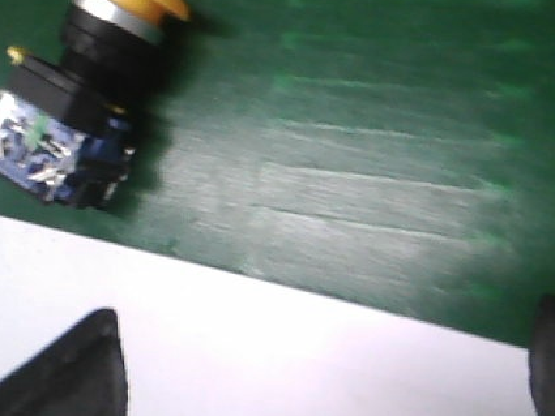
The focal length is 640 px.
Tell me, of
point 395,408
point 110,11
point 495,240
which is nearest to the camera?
point 495,240

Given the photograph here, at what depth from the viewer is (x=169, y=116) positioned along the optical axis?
22.9 cm

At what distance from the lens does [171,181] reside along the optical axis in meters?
0.229

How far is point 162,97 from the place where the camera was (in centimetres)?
23.0

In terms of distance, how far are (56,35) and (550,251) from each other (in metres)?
0.192

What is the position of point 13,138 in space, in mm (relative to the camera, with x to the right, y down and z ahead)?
(-92, -25, 234)

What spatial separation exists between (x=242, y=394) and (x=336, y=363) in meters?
0.043

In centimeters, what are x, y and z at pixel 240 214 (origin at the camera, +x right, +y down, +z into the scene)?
(-1.2, 0.2, 22.0)

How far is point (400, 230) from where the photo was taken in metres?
0.198

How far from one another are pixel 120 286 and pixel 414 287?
0.156m

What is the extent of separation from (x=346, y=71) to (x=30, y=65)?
10.8 cm

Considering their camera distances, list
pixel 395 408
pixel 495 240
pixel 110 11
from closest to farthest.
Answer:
pixel 495 240 → pixel 110 11 → pixel 395 408

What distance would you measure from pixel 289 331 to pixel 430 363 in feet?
0.195

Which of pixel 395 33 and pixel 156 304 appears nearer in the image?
pixel 395 33

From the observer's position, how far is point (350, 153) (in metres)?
0.205

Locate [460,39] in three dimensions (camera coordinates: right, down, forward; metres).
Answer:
(0.057, -0.052, 0.195)

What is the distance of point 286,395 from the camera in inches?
10.72

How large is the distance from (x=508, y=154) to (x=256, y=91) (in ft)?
0.278

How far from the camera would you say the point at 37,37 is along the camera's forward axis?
253mm

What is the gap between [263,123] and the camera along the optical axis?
8.51 inches

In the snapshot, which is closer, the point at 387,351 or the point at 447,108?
the point at 447,108

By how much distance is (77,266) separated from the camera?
31.1cm

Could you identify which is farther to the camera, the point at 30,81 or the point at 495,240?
the point at 30,81
